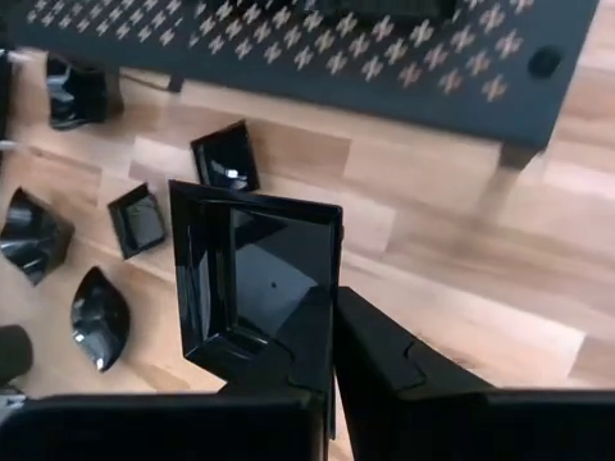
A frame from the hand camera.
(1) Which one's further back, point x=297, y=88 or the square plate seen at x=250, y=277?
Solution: Point x=297, y=88.
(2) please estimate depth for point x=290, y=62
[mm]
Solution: 186 mm.
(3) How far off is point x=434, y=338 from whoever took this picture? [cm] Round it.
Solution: 32 cm.
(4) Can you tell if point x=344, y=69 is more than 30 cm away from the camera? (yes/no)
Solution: No.
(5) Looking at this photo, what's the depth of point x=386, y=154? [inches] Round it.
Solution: 13 in.
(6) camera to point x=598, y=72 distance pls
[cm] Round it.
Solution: 27 cm.
